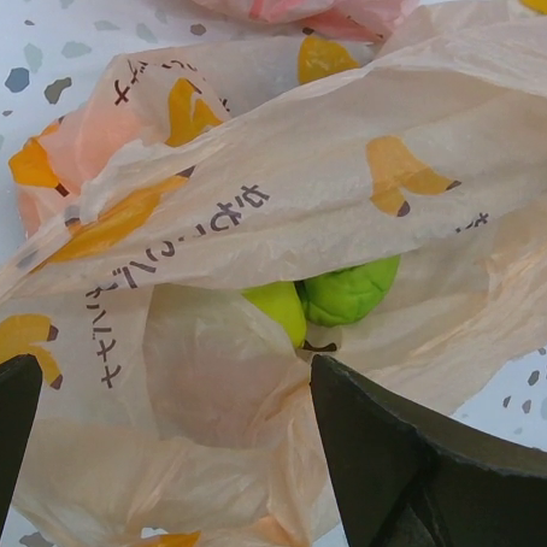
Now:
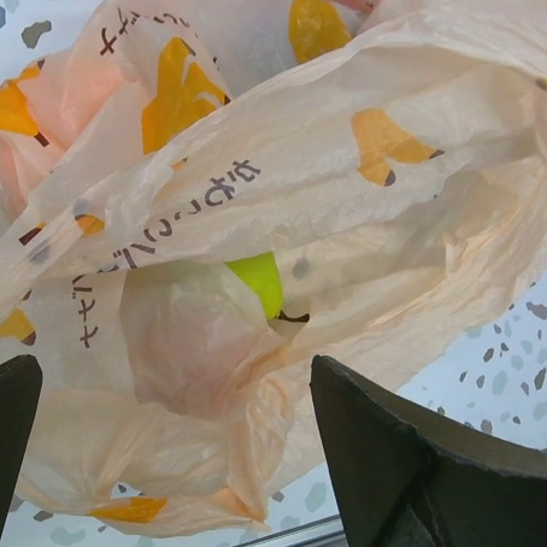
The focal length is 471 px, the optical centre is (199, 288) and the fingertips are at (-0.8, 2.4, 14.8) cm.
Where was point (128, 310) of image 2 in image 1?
[152, 348]
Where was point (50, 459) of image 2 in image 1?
[77, 501]
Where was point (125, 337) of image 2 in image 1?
[148, 374]
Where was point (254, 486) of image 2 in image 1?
[296, 510]
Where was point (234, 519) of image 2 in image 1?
out of view
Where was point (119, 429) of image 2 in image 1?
[145, 466]
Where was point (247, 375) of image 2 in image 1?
[278, 405]
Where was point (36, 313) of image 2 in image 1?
[61, 355]
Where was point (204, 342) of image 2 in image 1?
[231, 374]
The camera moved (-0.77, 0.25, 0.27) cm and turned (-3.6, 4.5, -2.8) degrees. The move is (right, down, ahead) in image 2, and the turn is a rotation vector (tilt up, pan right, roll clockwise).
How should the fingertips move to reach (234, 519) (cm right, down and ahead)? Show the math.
In image 1: out of view, so can't triangulate
Depth by eye: about 19.7 cm
Right of the camera = (x - centre x) * depth / focal length = (234 - 199) * 19.7 / 471 = 1.5 cm
Down from the camera = (y - centre y) * depth / focal length = (519 - 288) * 19.7 / 471 = 9.7 cm
Offset = (right, down, depth) - fingertips = (1.5, 9.7, 19.7) - (-0.8, 2.4, 14.8) = (2.3, 7.3, 4.9) cm
Between the fingers? no
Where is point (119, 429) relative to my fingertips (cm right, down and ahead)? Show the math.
In image 1: (145, 466)
Lens distortion: small
Corrected for the turn = (145, 466) rotated by (3.6, -4.5, 2.8) degrees = (101, 431)
Shift in x = 101 - 119 = -18 px
Pixels from centre = 101 - 199 = -98 px
Depth = (focal length * move right - pixels from centre * move ahead) / shift = (471 * (-0.77) - (-98) * 0.27) / (-18) = (-362.67 - (-26.46)) / (-18) = -336.21 / (-18) = 18.7 cm
Right of the camera = (x - centre x) * depth / focal length = (119 - 199) * 18.7 / 471 = -3.2 cm
Down from the camera = (y - centre y) * depth / focal length = (429 - 288) * 18.7 / 471 = 5.6 cm
Offset = (right, down, depth) - fingertips = (-3.2, 5.6, 18.7) - (-0.8, 2.4, 14.8) = (-2.4, 3.2, 3.9) cm
Between the fingers? no
